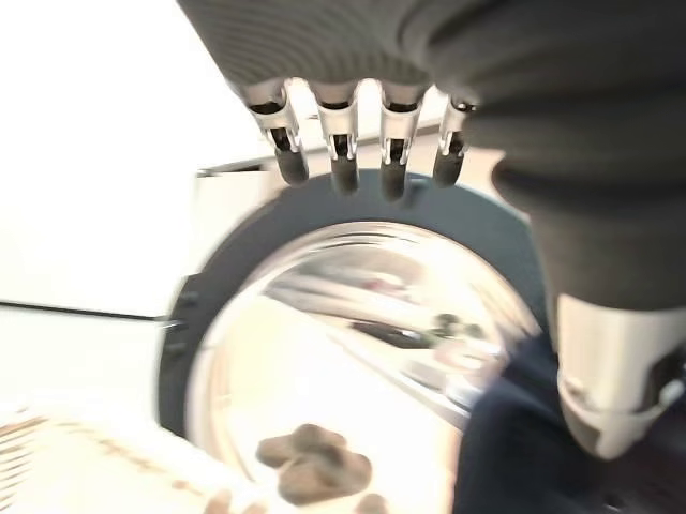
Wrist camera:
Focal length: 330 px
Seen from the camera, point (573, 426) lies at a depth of 108 millimetres.
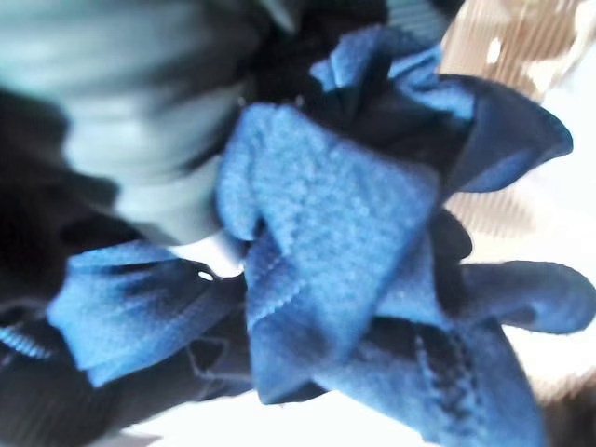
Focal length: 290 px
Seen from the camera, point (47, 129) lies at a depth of 51 millimetres.
